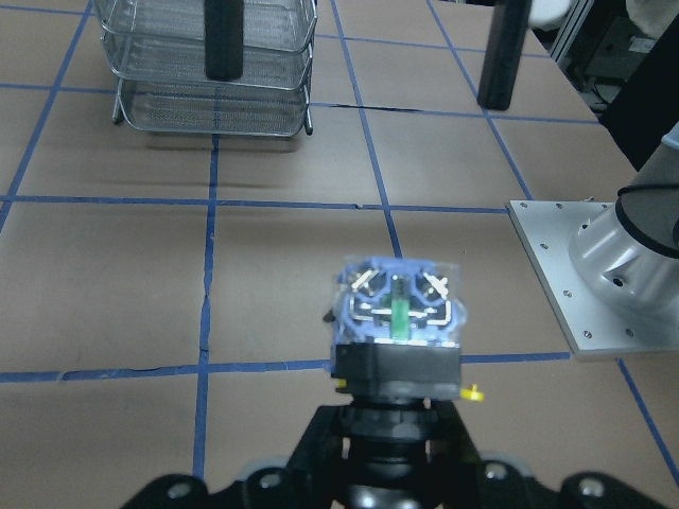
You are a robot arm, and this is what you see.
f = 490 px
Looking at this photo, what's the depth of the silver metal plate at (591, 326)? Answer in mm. 611 millimetres
